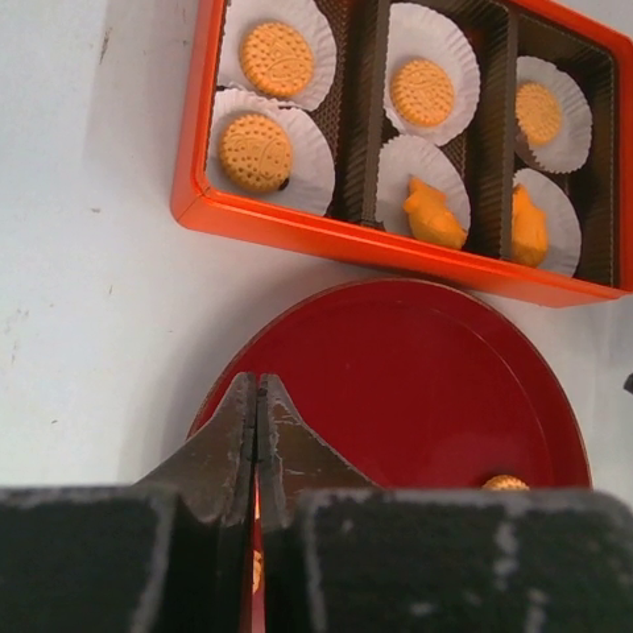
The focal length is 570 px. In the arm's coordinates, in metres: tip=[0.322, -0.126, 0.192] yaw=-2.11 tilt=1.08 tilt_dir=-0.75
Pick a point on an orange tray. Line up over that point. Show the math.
Orange tray: pixel (209, 210)
Where the gripper would land: (140, 398)
Gap right in the picture ≈ 0.026 m
Gap up in the picture ≈ 0.098 m
Picture right, in the arm's axes = (cos(yaw), sin(yaw)) = (cos(-2.11), sin(-2.11)) = (-0.513, -0.858)
Picture up, in the arm's axes = (-sin(yaw), cos(yaw)) = (0.858, -0.513)
Move = gap right × picture right + gap up × picture up = 0.026 × (-0.513, -0.858) + 0.098 × (0.858, -0.513) = (0.071, -0.073) m
Target = tip + move = (0.322, -0.126) + (0.071, -0.073) = (0.393, -0.199) m
Distance to move = √(0.071² + (-0.073)²) = 0.102 m
Lined up already (within 0.02 m)? 0.102 ≥ 0.02, so no
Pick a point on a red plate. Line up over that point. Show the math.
Red plate: pixel (422, 383)
Where the gripper would land: (140, 398)
Gap right in the picture ≈ 0.186 m
Gap up in the picture ≈ 0.010 m
Picture right, in the arm's axes = (cos(yaw), sin(yaw)) = (cos(-2.11), sin(-2.11)) = (-0.513, -0.858)
Picture up, in the arm's axes = (-sin(yaw), cos(yaw)) = (0.858, -0.513)
Move = gap right × picture right + gap up × picture up = 0.186 × (-0.513, -0.858) + 0.010 × (0.858, -0.513) = (-0.087, -0.165) m
Target = tip + move = (0.322, -0.126) + (-0.087, -0.165) = (0.235, -0.291) m
Distance to move = √((-0.087)² + (-0.165)²) = 0.187 m
Lined up already (within 0.02 m)? 0.187 ≥ 0.02, so no
